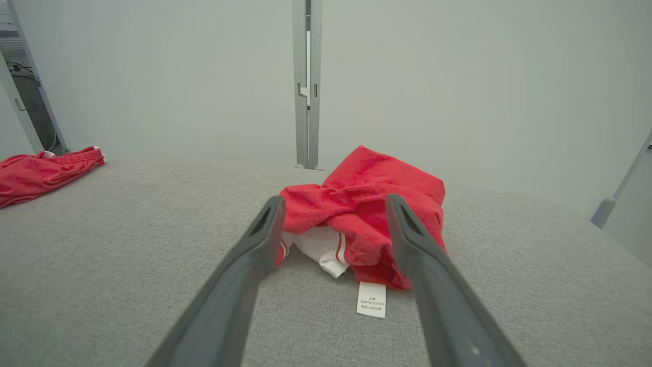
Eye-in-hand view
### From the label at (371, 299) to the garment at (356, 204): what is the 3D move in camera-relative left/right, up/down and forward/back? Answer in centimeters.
1.3cm to the left, 9.0cm up and 1.2cm forward

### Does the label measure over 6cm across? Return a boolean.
false

